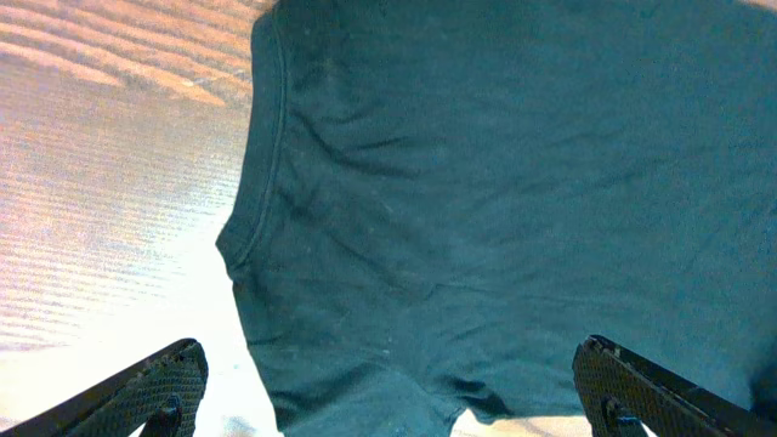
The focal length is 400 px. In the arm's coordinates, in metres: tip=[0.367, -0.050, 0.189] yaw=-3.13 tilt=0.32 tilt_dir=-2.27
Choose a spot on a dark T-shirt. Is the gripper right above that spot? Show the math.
Dark T-shirt: at (508, 193)
Going straight down, the gripper lands at: (332, 208)
Offset right in the image ≈ 0.136 m
Offset up in the image ≈ 0.007 m
Image right, in the arm's axes = (cos(yaw), sin(yaw)) = (cos(-3.13), sin(-3.13)) = (-1.000, -0.012)
Image up, in the arm's axes = (-sin(yaw), cos(yaw)) = (0.012, -1.000)
Move = offset right · image right + offset up · image up = 0.136 · (-1.000, -0.012) + 0.007 · (0.012, -1.000) = (-0.136, -0.009) m
Target = tip + move = (0.367, -0.050) + (-0.136, -0.009) = (0.231, -0.059) m
Length of the move = √((-0.136)² + (-0.009)²) = 0.136 m
Lined up (within 0.02 m)? 0.136 ≥ 0.02, so no
